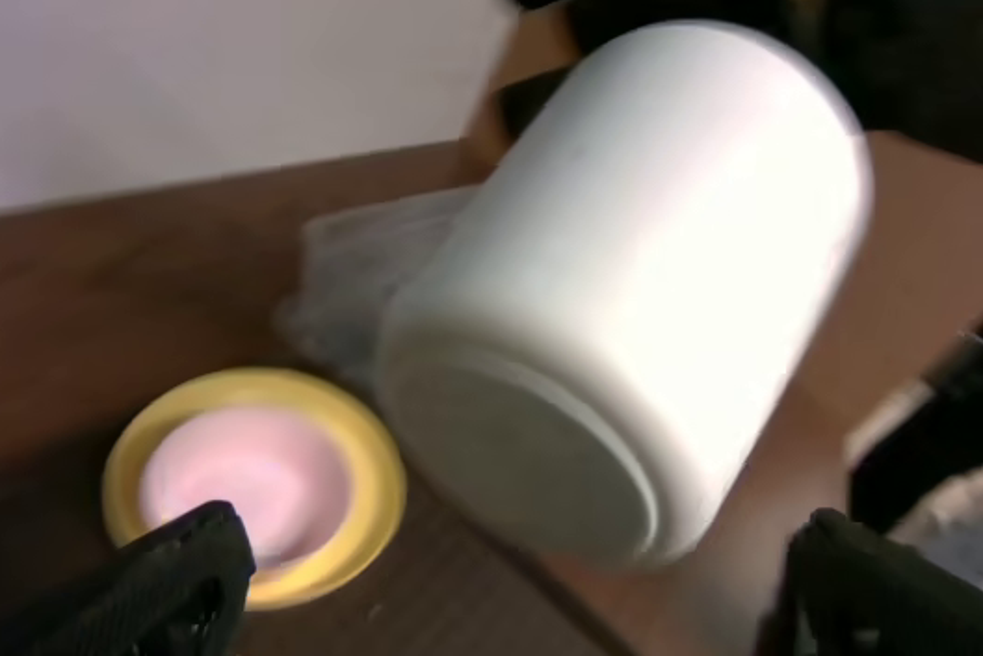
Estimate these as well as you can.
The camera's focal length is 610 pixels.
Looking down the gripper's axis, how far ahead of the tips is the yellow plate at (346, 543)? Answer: roughly 23 cm
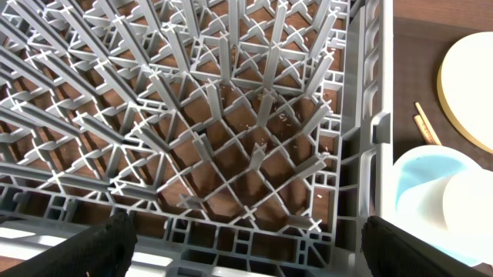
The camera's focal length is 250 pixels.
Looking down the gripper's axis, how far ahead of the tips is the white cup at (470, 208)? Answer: roughly 9 cm
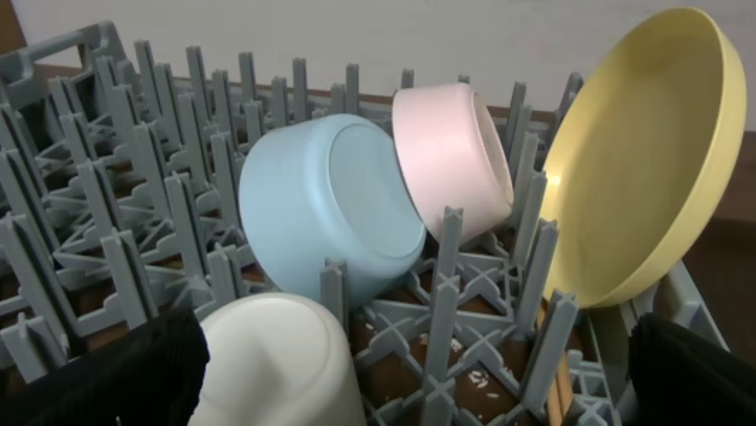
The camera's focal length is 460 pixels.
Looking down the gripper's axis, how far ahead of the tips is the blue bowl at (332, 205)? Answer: roughly 13 cm
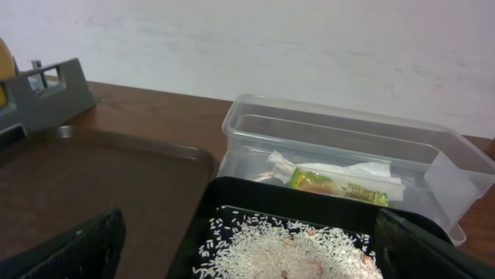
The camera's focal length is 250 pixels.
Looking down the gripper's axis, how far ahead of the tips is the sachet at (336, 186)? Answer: roughly 21 cm
